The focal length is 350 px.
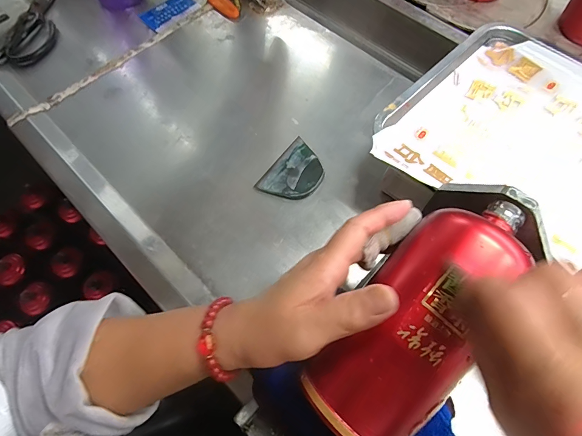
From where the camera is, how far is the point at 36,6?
53.1cm

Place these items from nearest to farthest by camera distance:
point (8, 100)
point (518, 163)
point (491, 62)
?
point (518, 163) < point (491, 62) < point (8, 100)

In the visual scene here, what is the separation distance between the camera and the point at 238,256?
1.193ft

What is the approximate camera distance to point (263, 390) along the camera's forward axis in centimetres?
28.2

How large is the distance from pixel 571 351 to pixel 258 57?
62.0 centimetres

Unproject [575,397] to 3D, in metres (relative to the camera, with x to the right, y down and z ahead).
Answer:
(0.101, 0.064, 0.123)

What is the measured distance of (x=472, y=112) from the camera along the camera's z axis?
0.38 metres

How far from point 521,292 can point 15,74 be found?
2.182 ft

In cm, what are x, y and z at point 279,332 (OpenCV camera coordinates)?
(-0.7, 6.7, 20.3)

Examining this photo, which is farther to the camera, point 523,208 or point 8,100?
point 8,100

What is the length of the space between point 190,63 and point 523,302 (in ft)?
1.92

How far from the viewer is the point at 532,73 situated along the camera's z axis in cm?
40.1

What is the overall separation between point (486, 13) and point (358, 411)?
1.775 ft

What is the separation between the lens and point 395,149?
33.4 centimetres

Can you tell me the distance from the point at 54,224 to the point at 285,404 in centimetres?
83.7

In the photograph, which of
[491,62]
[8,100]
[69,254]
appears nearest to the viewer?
[491,62]

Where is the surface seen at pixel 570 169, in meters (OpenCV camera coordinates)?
(0.282, -0.049, 0.350)

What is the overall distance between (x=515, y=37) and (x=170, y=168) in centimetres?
59.1

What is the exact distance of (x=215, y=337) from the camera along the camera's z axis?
22.2cm

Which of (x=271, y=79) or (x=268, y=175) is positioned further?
(x=271, y=79)

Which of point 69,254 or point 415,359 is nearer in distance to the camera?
point 415,359

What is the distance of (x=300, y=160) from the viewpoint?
408 millimetres

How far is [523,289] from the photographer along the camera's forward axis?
0.474 ft
